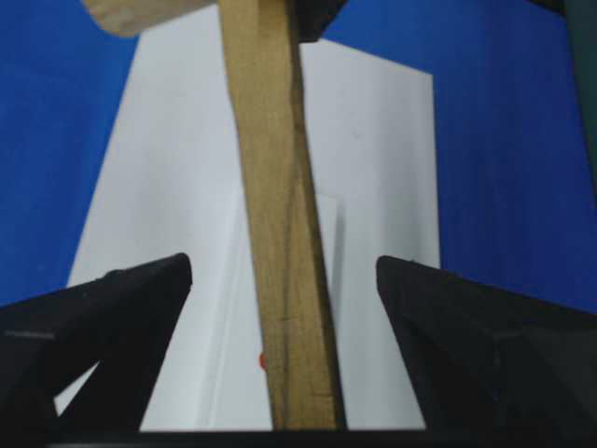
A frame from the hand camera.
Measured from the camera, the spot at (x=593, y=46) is 558 mm away.
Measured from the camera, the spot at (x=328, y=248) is 382 mm away.
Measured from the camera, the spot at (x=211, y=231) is 378 mm away.
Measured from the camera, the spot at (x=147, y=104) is 408 mm away.
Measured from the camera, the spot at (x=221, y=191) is 394 mm away.
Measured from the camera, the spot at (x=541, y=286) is 447 mm away.
